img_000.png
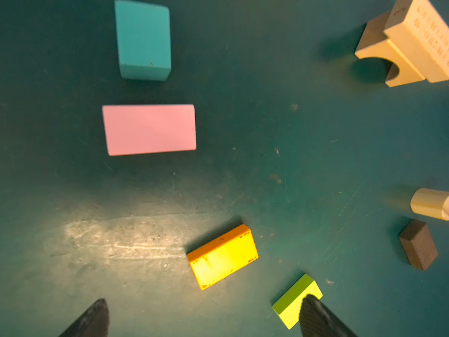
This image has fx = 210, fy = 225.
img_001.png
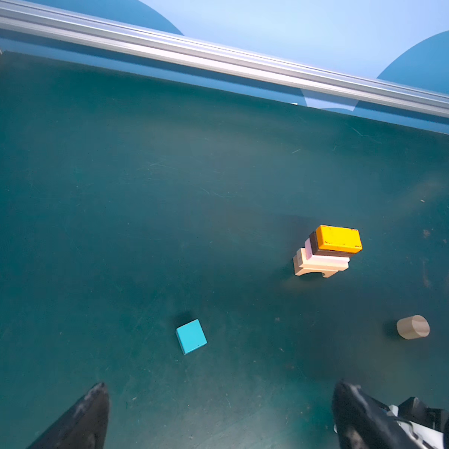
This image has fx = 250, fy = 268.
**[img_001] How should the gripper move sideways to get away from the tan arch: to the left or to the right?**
Left.

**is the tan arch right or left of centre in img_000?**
Right.

